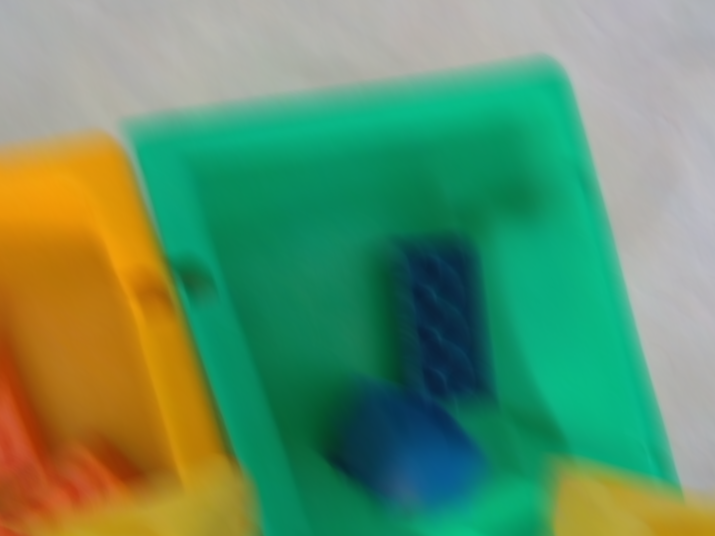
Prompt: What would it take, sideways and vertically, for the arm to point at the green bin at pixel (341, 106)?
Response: left 1.4 cm, up 6.3 cm

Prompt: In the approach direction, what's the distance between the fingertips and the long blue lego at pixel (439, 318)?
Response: 10.1 cm

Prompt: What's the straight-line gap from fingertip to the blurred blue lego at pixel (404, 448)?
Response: 6.9 cm

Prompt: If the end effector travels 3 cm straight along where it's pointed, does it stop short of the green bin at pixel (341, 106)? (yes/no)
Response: yes

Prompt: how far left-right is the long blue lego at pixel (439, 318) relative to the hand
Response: right 1.6 cm

